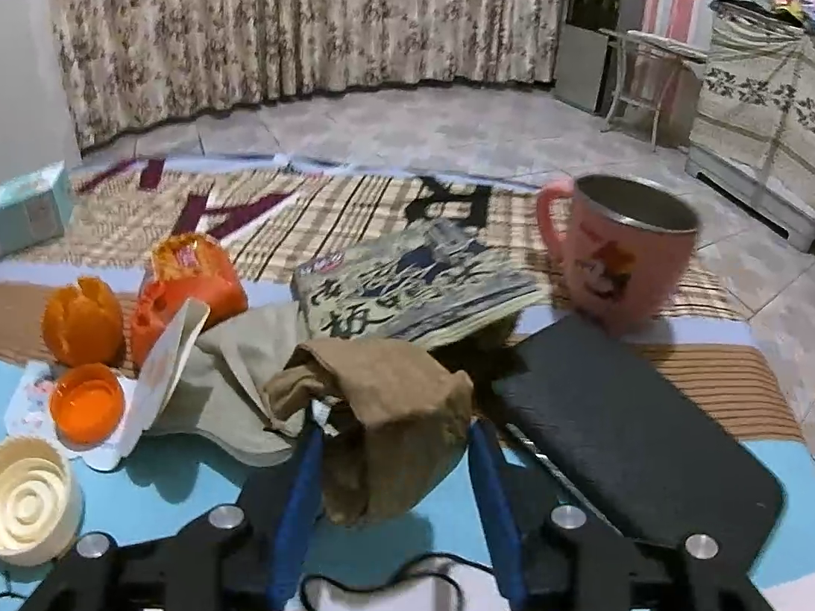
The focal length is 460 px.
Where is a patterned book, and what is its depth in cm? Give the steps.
Pixel: (428, 284)
Edge pixels: (310, 327), (508, 255)
Size in pixels = √((508 − 310)² + (327 − 255)²) = 211 px
Real size ≈ 9.6 cm
Depth = focal length × real size ÷ size in pixels = 460 × 9.6 ÷ 211 = 20.9 cm
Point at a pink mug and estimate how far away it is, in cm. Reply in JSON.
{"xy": [626, 247], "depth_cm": 20.4}
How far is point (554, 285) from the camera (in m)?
0.273
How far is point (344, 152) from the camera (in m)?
1.630
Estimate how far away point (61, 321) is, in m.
0.183
